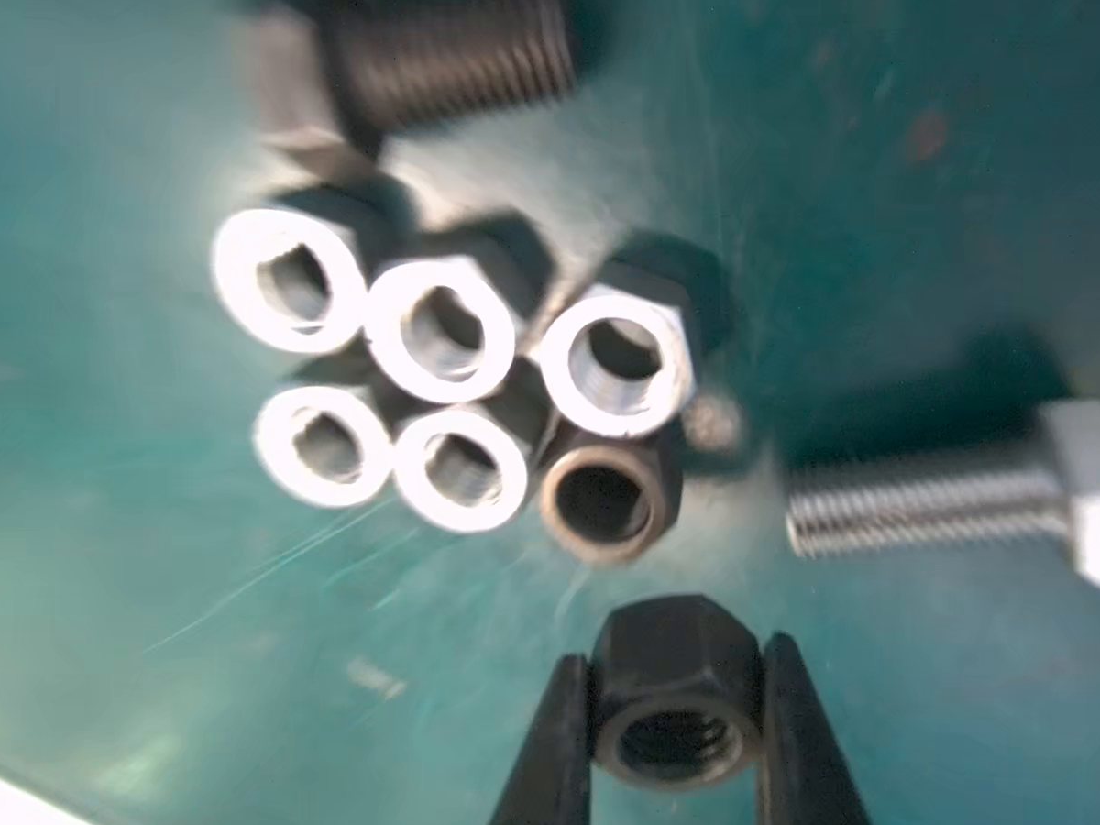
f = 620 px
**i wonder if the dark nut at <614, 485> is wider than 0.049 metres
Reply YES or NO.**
NO

